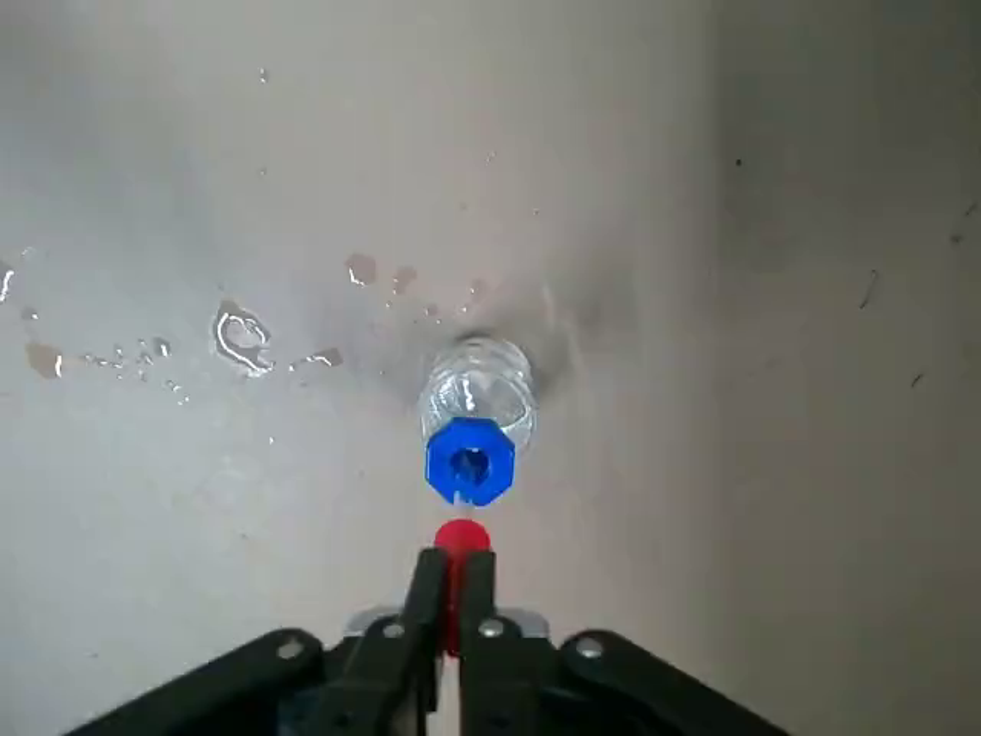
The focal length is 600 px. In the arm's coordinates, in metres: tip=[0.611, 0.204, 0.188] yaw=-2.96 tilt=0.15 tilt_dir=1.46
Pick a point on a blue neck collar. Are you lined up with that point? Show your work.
Blue neck collar: pixel (469, 462)
Going straight down, the gripper lands at: (469, 524)
Gap right in the image ≈ -0.005 m
Gap up in the image ≈ -0.004 m
Image right, in the arm's axes = (cos(yaw), sin(yaw)) = (cos(-2.96), sin(-2.96)) = (-0.984, -0.181)
Image up, in the arm's axes = (-sin(yaw), cos(yaw)) = (0.181, -0.984)
Move = gap right × image right + gap up × image up = -0.005 × (-0.984, -0.181) + (-0.004) × (0.181, -0.984) = (0.004, 0.005) m
Goal = tip + move = (0.611, 0.204) + (0.004, 0.005) = (0.615, 0.209) m
Length of the move = √(0.004² + 0.005²) = 0.006 m
Lined up (within 0.02 m)? 0.006 < 0.02, so yes
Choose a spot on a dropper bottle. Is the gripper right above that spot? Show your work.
Dropper bottle: pixel (482, 382)
Going straight down, the gripper lands at: (469, 524)
Gap right in the image ≈ -0.002 m
Gap up in the image ≈ 0.018 m
Image right, in the arm's axes = (cos(yaw), sin(yaw)) = (cos(-2.96), sin(-2.96)) = (-0.984, -0.181)
Image up, in the arm's axes = (-sin(yaw), cos(yaw)) = (0.181, -0.984)
Move = gap right × image right + gap up × image up = -0.002 × (-0.984, -0.181) + 0.018 × (0.181, -0.984) = (0.005, -0.017) m
Goal = tip + move = (0.611, 0.204) + (0.005, -0.017) = (0.616, 0.187) m
Length of the move = √(0.005² + (-0.017)²) = 0.018 m
Lined up (within 0.02 m)? 0.018 < 0.02, so yes
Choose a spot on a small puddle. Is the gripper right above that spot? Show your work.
Small puddle: pixel (241, 339)
Going straight down, the gripper lands at: (469, 524)
Gap right in the image ≈ -0.142 m
Gap up in the image ≈ 0.025 m
Image right, in the arm's axes = (cos(yaw), sin(yaw)) = (cos(-2.96), sin(-2.96)) = (-0.984, -0.181)
Image up, in the arm's axes = (-sin(yaw), cos(yaw)) = (0.181, -0.984)
Move = gap right × image right + gap up × image up = -0.142 × (-0.984, -0.181) + 0.025 × (0.181, -0.984) = (0.144, 0.001) m
Goal = tip + move = (0.611, 0.204) + (0.144, 0.001) = (0.755, 0.205) m
Length of the move = √(0.144² + 0.001²) = 0.144 m
Lined up (within 0.02 m)? 0.144 ≥ 0.02, so no
